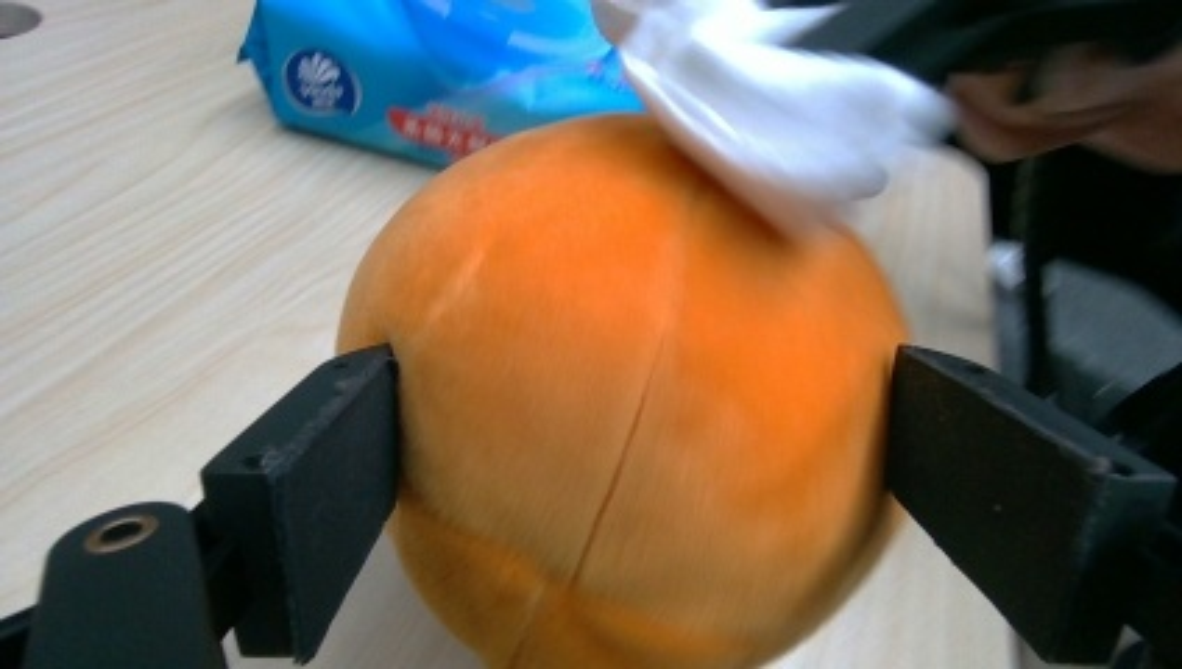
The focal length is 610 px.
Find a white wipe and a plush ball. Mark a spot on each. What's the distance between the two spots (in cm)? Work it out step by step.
White wipe: pixel (793, 118), depth ≈ 8.0 cm
Plush ball: pixel (642, 341), depth ≈ 7.3 cm
Difference across the image ≈ 3.6 cm
Depth difference = 8.0 − 7.3 = 0.7 cm
Distance = √(difference across the image² + depth difference²) = √(3.6² + 0.7²) = 3.7 cm
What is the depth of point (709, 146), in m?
0.08
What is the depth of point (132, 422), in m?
0.17
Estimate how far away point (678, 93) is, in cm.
8.3
